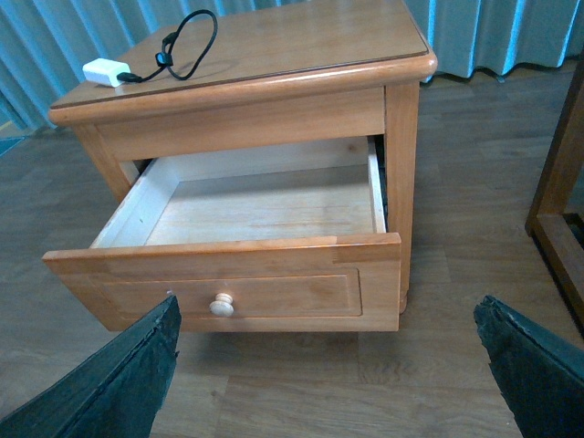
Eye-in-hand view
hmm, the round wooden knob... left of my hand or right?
From what I can see, left.
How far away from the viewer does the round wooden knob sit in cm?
Depth: 38 cm.
